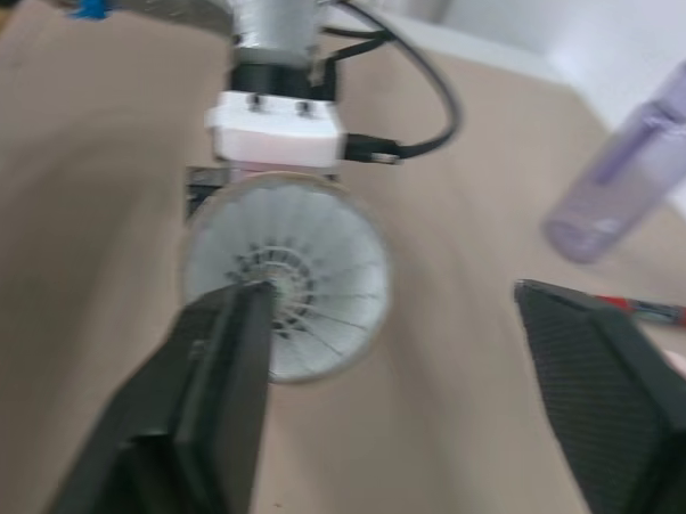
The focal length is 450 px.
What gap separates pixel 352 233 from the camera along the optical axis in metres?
0.161

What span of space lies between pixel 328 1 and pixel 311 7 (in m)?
0.016

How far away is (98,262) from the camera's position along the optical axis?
27.5cm

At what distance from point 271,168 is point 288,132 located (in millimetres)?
16

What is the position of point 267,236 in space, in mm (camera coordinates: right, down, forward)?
(-27, -7, 158)

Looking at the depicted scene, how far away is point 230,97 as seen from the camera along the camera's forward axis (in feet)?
0.607

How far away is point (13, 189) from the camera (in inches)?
11.39

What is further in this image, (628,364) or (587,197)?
(587,197)

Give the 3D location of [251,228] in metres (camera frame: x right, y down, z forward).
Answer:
(-0.032, -0.010, 0.155)

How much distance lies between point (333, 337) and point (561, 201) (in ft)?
1.125

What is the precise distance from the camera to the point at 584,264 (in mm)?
445

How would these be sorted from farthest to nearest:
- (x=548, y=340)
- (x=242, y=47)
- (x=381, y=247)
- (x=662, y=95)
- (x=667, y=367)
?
(x=662, y=95)
(x=242, y=47)
(x=381, y=247)
(x=548, y=340)
(x=667, y=367)

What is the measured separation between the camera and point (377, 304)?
0.523 ft

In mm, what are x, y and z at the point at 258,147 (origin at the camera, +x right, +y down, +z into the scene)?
(-33, -42, 173)

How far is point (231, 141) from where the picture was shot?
0.171 meters

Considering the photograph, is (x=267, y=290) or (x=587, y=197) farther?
(x=587, y=197)

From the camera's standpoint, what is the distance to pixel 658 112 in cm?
33.2

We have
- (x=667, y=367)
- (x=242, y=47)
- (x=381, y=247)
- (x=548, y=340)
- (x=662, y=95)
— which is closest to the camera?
(x=667, y=367)

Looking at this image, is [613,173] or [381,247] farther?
[613,173]

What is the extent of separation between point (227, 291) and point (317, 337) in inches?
3.36

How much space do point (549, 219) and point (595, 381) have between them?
0.394 m

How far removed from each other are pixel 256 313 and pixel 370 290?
84 mm

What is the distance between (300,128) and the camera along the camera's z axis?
0.176m
